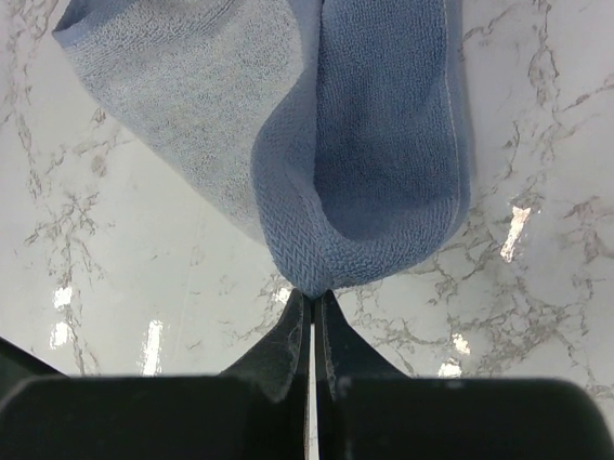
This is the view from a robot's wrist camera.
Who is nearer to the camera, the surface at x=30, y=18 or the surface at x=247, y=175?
The surface at x=247, y=175
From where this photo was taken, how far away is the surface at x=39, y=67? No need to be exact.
Around 27 cm
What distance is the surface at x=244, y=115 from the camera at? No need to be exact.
Around 21 cm
